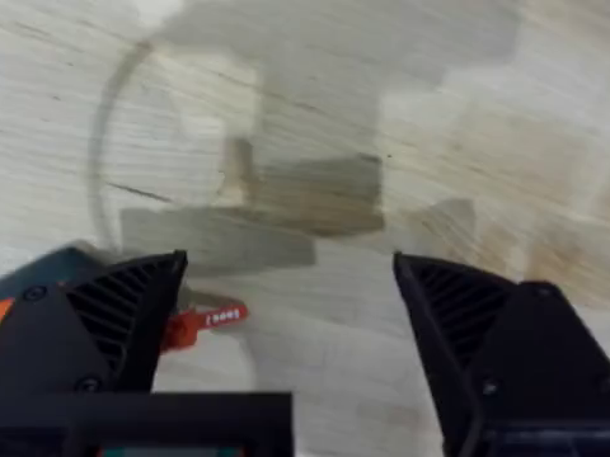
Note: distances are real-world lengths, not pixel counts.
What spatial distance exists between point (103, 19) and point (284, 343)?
188 millimetres

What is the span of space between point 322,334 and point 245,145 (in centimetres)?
11.5

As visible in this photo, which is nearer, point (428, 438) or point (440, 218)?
point (440, 218)

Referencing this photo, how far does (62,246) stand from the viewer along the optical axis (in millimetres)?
233

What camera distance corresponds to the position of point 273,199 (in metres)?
0.239

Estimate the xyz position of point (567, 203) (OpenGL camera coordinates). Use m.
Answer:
(0.143, 0.014, -0.260)

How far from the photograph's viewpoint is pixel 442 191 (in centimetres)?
25.0

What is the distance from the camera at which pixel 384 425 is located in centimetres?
28.9

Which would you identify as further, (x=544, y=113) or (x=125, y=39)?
(x=544, y=113)

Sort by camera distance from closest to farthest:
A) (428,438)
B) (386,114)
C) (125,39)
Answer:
(125,39), (386,114), (428,438)

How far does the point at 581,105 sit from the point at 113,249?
0.252m

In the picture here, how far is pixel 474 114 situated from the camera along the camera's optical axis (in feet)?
0.786

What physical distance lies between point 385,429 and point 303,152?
17.9 centimetres

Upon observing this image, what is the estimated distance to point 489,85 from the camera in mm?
236

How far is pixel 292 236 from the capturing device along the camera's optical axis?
0.246 m

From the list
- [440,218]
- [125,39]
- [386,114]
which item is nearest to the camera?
[125,39]

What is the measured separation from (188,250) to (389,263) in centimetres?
10.9

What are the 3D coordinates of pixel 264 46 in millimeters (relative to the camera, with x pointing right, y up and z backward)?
(-19, 86, -217)

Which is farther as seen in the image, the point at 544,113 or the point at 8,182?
the point at 544,113

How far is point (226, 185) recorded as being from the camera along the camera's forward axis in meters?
0.234

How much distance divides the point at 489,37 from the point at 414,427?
22.6 cm

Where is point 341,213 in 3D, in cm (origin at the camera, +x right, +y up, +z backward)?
(1.9, 0.8, -24.6)

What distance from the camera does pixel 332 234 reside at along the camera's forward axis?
9.80 inches
